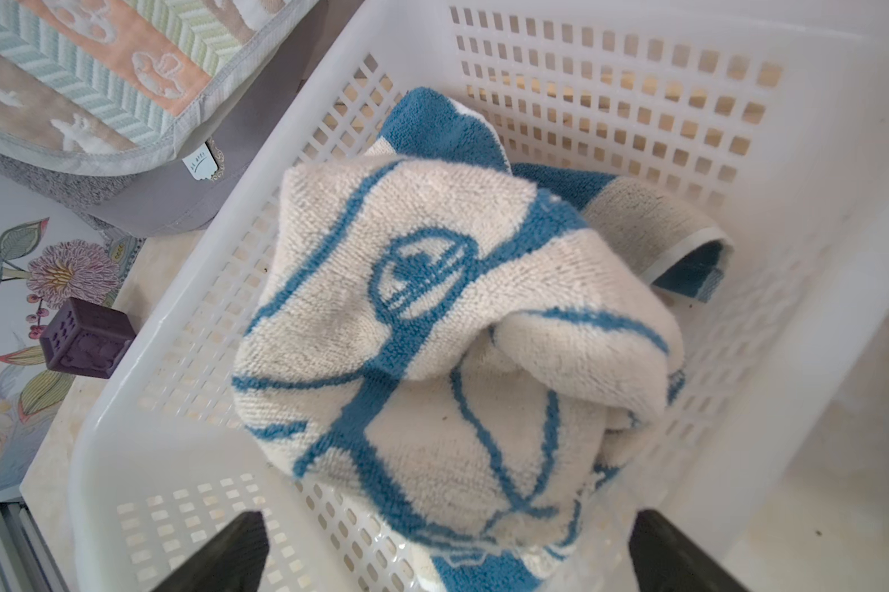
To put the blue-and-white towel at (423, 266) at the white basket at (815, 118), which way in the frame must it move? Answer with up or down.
up

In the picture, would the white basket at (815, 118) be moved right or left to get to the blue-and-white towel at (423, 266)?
left

